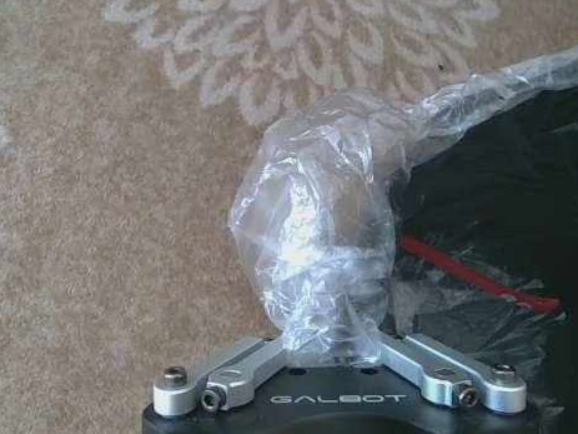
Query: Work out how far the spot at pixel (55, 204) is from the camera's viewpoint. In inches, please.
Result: 17.1 in
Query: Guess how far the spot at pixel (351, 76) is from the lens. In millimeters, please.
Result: 510 mm
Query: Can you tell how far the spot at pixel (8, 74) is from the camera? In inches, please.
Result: 18.3 in
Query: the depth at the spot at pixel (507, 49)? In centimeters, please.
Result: 54.7 cm
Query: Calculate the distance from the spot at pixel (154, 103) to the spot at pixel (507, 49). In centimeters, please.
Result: 39.1 cm
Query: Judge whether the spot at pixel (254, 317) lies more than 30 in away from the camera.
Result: No
